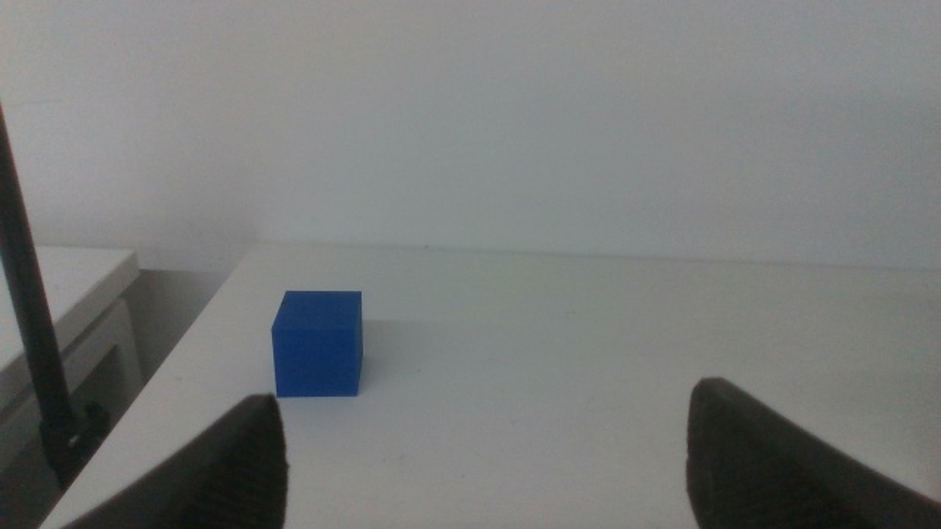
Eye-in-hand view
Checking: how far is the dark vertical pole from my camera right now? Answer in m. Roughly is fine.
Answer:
0.42
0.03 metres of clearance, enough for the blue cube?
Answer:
No.
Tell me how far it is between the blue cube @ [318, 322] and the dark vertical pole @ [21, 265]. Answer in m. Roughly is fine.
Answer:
0.19
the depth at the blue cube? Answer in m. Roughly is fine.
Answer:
0.42
